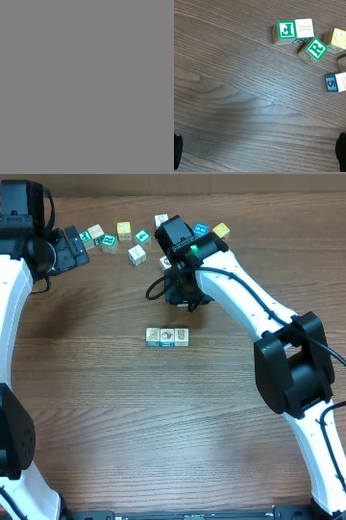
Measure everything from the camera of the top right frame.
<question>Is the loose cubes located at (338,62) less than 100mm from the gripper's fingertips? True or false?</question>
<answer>false</answer>
